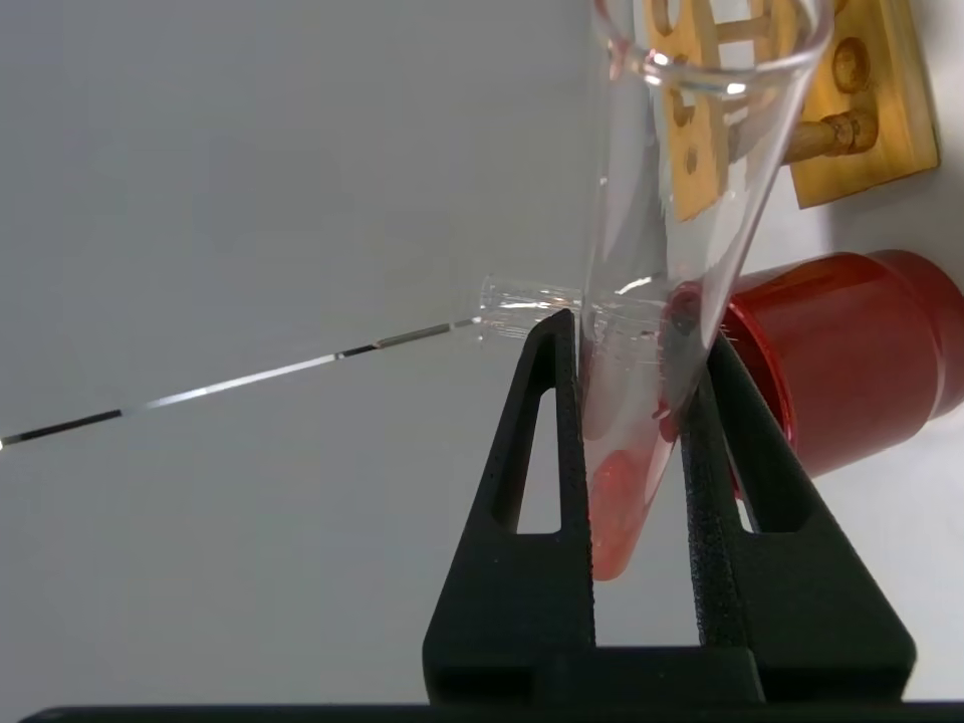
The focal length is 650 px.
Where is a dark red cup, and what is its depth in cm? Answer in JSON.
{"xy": [847, 324], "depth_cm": 21.3}
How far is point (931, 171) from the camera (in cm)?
23.1
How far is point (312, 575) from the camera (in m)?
0.385
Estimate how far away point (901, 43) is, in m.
0.220
